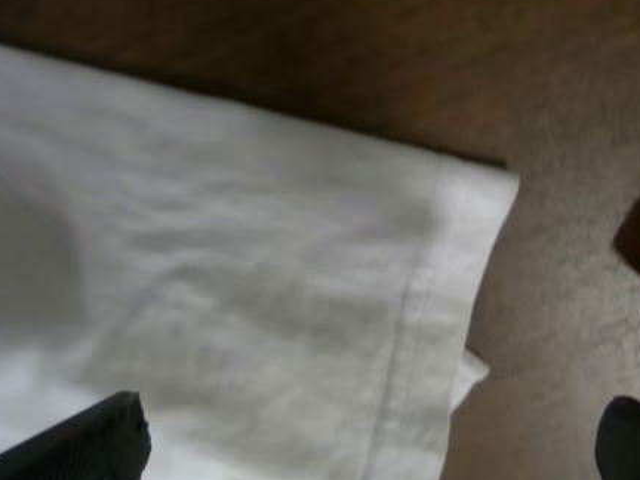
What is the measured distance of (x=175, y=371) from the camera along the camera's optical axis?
0.147 meters

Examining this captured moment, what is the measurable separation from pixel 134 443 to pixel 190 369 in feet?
0.172

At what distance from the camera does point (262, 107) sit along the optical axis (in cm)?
11.8

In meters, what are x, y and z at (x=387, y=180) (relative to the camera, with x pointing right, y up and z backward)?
(0.018, 0.015, -0.122)

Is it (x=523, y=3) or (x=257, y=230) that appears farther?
(x=257, y=230)

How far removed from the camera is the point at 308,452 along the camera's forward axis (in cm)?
15.7

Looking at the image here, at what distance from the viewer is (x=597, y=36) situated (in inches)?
4.21

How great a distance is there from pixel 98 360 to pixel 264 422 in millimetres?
52

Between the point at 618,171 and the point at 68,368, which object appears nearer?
the point at 618,171

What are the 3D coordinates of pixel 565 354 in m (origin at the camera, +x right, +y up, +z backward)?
(0.075, -0.035, -0.139)

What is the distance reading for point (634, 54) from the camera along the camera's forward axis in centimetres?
10.8

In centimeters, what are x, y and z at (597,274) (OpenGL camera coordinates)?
(7.9, -1.0, -12.9)

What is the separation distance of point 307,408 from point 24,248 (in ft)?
0.297

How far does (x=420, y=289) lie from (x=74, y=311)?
0.318 feet

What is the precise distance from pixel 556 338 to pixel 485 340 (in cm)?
2.2

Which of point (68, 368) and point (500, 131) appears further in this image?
point (68, 368)

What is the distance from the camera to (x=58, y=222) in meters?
0.132

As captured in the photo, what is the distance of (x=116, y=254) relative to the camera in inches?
5.30

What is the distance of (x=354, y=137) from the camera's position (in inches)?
4.70

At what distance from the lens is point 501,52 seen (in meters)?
0.110

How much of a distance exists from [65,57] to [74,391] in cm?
9.6
